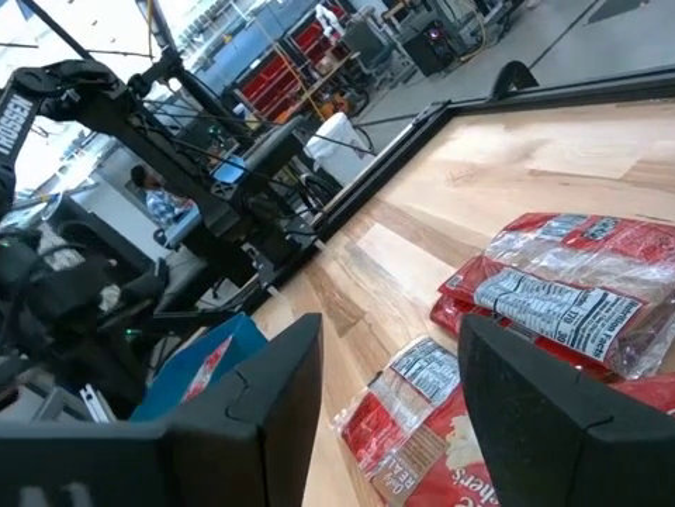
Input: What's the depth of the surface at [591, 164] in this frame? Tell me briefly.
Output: Roughly 0.430 m.
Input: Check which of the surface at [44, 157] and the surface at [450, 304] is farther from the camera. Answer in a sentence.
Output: The surface at [44, 157] sits farther back.
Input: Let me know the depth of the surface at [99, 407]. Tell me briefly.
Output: 0.767 m.
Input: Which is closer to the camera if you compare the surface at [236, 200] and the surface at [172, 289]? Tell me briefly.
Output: Looks like the surface at [236, 200].
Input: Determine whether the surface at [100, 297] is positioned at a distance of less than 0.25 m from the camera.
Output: No.
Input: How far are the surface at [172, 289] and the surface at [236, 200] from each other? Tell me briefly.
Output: Best guess: 0.641 m.
